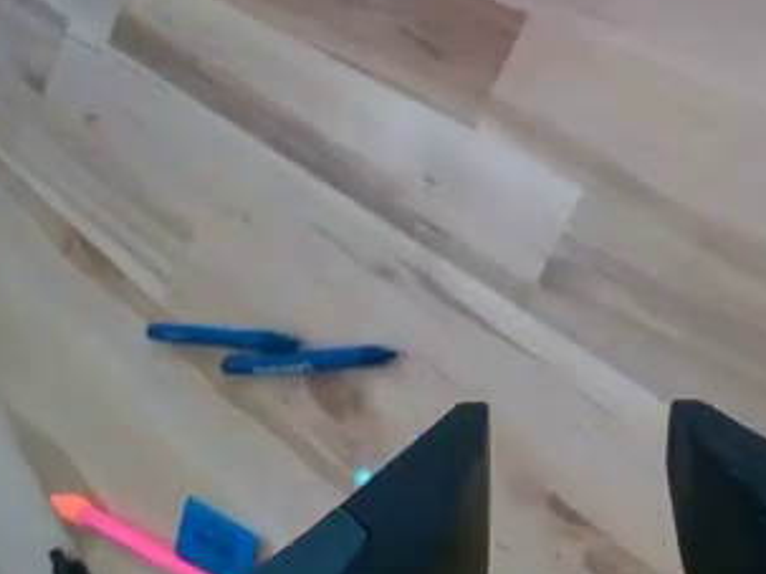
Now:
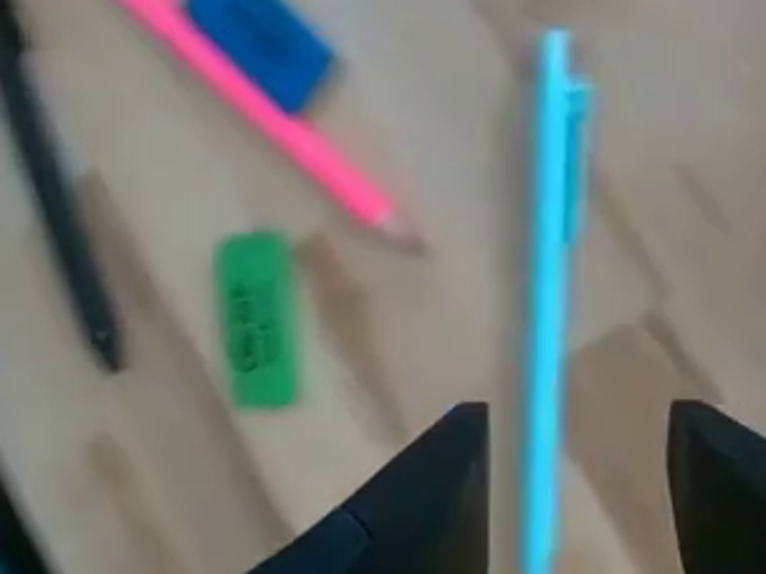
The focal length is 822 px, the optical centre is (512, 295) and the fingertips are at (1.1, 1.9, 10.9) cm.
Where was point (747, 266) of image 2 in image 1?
[531, 570]
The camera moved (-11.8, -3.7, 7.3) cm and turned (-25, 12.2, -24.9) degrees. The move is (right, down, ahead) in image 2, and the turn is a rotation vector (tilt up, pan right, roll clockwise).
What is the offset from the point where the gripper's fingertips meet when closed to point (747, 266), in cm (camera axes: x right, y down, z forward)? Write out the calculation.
In image 1: (531, 570)
Lens distortion: small
With the camera's turn undone = (531, 570) rotated by (25, -12.2, 24.9) degrees = (320, 158)
Parallax in x = 320 − 747 = -427 px
Pixels from centre = 320 − 512 = -192 px
Depth = (focal length × move right − pixels from centre × move ahead) / parallax = (822 × (-11.8) − (-192) × 7.3) / (-427) = (-9699.6 − (-1401.6)) / (-427) = -8298 / (-427) = 19.4 cm
Right of the camera = (x − centre x) × depth / focal length = (747 − 512) × 19.4 / 822 = 5.5 cm
Down from the camera = (y − centre y) × depth / focal length = (266 − 295) × 19.4 / 822 = -0.7 cm
Offset = (right, down, depth) − fingertips = (5.5, -0.7, 19.4) − (1.1, 1.9, 10.9) = (4.4, -2.6, 8.5) cm
Between the fingers? no
